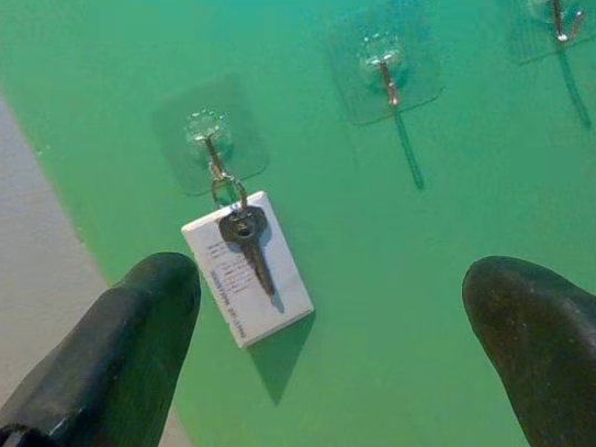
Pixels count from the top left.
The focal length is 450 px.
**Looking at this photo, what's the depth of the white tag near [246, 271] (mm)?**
253 mm

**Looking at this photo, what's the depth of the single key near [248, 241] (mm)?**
248 mm

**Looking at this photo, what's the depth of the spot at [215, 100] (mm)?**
237 mm

